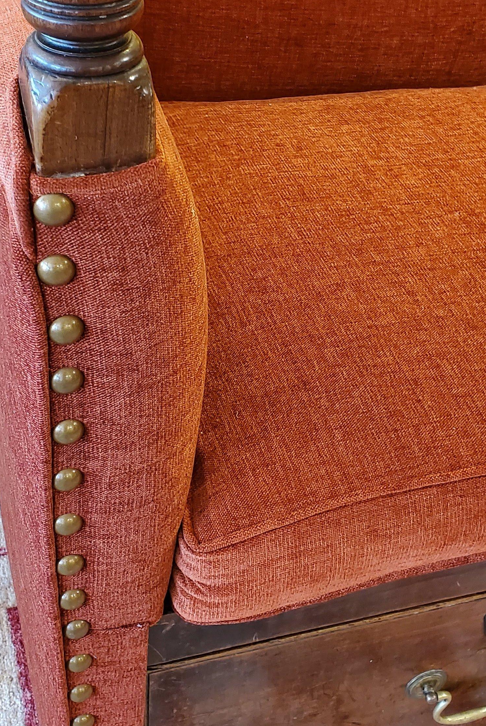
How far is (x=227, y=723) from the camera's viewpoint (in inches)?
33.4

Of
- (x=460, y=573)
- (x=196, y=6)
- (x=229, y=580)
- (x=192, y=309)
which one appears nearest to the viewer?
(x=192, y=309)

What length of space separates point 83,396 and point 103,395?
0.01 meters

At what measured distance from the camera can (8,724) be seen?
103 cm

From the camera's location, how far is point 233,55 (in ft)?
3.67

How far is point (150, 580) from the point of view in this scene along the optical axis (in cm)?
70

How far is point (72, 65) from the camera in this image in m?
0.48

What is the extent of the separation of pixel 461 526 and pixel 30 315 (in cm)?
37

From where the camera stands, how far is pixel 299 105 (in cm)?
108

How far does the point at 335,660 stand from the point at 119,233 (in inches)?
18.4

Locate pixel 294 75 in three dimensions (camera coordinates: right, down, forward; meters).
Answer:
(0.06, -0.33, 1.15)

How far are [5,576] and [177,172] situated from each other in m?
0.72

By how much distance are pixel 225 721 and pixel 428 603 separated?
192 millimetres

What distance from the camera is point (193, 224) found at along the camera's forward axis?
1.89 feet

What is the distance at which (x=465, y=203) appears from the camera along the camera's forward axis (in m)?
0.94

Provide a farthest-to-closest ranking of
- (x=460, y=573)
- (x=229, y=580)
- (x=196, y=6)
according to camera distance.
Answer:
1. (x=196, y=6)
2. (x=460, y=573)
3. (x=229, y=580)

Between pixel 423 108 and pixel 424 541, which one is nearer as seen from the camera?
pixel 424 541

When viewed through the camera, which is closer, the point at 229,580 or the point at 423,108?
the point at 229,580

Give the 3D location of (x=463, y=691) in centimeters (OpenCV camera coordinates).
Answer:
(20, 30, 93)

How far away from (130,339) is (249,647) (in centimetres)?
34

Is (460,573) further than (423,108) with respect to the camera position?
No

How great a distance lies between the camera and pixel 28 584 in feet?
2.53

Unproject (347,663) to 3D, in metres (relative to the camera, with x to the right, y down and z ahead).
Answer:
(0.09, 0.25, 0.85)
